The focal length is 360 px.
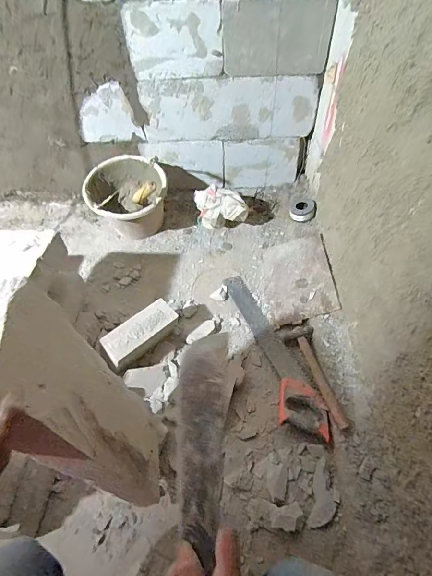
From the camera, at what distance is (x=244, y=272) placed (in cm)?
120.5

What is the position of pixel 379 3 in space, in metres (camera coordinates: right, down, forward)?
(0.329, -0.574, 0.727)

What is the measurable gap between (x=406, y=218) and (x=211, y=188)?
73.9 cm

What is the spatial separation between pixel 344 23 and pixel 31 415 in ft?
3.669

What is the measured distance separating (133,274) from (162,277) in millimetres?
101

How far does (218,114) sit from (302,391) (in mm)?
935

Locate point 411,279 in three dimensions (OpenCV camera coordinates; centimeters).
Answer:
(34.1, -1.5, 62.9)

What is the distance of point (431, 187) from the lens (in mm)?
563

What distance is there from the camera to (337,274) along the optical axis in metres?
1.050

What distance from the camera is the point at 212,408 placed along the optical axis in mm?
370

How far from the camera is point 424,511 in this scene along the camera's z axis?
59.5 centimetres

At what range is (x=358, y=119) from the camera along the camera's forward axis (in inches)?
33.10

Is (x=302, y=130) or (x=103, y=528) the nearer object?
(x=103, y=528)

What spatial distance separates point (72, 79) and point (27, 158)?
36.1 cm

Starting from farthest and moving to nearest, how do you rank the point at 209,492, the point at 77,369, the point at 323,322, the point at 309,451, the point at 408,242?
the point at 323,322
the point at 309,451
the point at 408,242
the point at 77,369
the point at 209,492

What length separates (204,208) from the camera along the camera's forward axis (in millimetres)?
1241

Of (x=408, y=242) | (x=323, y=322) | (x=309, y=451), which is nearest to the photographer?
(x=408, y=242)

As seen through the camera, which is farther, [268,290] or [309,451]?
[268,290]

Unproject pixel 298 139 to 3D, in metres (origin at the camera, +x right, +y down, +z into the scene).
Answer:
(0.295, -0.530, 1.292)

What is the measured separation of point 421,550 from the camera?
23.52 inches

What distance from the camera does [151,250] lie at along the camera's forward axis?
4.251 feet

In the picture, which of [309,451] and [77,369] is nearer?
[77,369]

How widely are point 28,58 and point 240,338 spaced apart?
105.9cm
